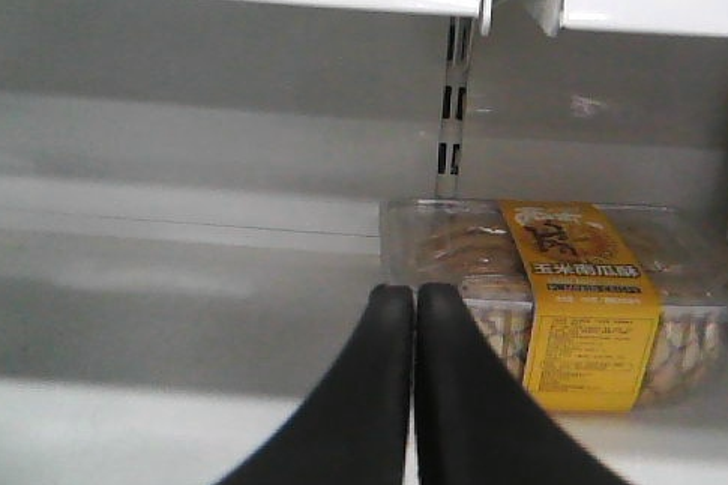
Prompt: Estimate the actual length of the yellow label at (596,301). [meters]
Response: Around 0.144 m, longest side.

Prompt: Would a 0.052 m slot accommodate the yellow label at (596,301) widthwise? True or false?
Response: false

